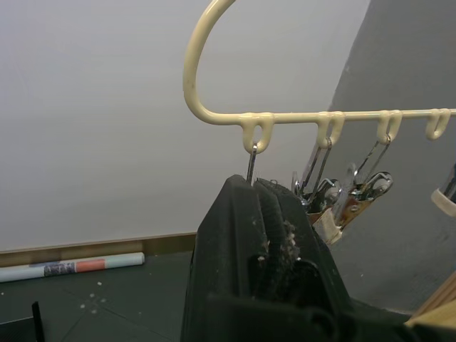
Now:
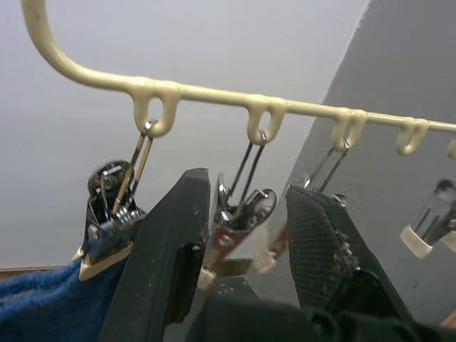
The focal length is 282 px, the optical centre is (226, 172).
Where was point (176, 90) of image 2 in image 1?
moved
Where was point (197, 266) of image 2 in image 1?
on the gripper
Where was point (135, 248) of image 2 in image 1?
on the gripper
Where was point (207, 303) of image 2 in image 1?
on the gripper
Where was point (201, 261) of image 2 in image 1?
on the gripper
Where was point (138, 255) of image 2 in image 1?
on the gripper
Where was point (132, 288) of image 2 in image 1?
on the gripper
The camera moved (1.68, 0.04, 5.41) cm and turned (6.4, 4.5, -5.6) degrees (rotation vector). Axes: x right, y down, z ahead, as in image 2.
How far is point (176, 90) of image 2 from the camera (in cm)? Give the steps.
In image 1: it moved, so can't triangulate
Depth ≈ 11.7 cm
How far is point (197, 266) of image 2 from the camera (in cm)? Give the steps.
In image 1: it moves with the camera, so can't triangulate
Depth ≈ 6.7 cm
